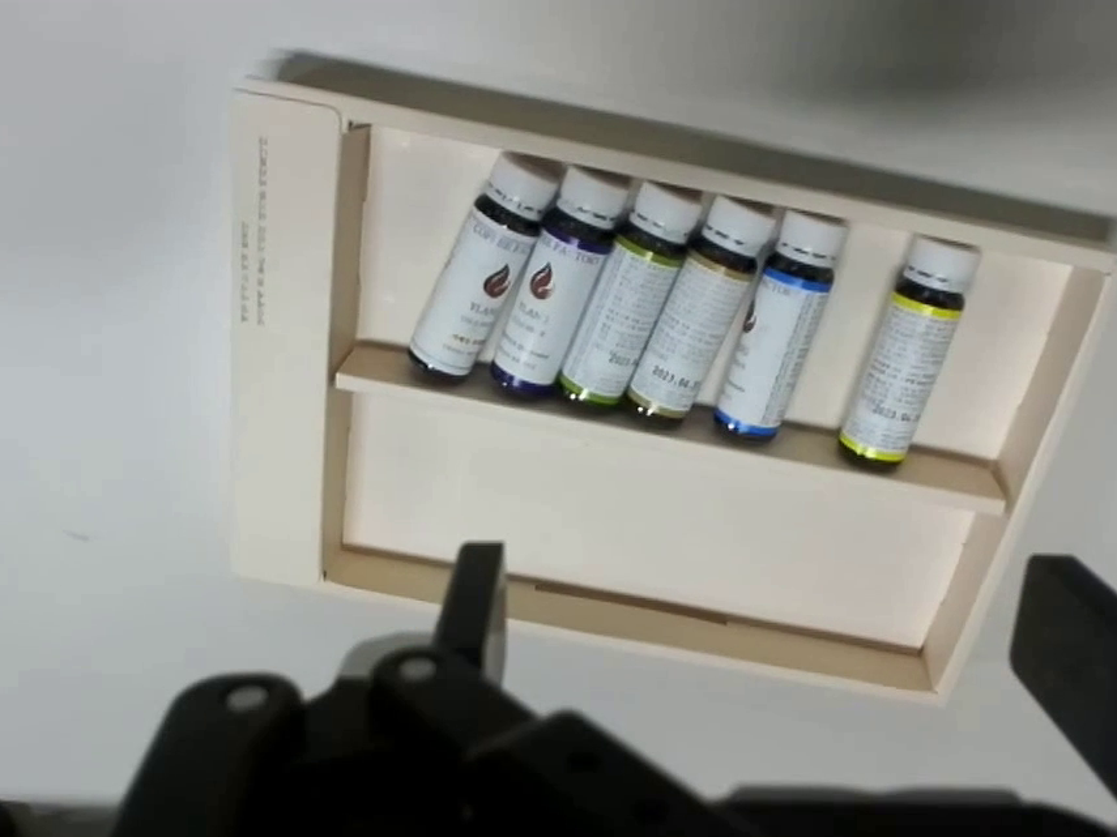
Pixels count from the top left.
If you covered the left half of this photo with your hand, would most of the blue bottle at (781, 327) still be visible?

yes

Is the blue bottle at (781, 327) farther from the left or right edge of the photo?

left

After spinning the image a half circle, would the yellow bottle at (904, 372) lie left or right of centre?

left

Suppose the yellow bottle at (904, 372) moved straight down the image without any sideways drift. Would it end up in the right half of the frame?

yes

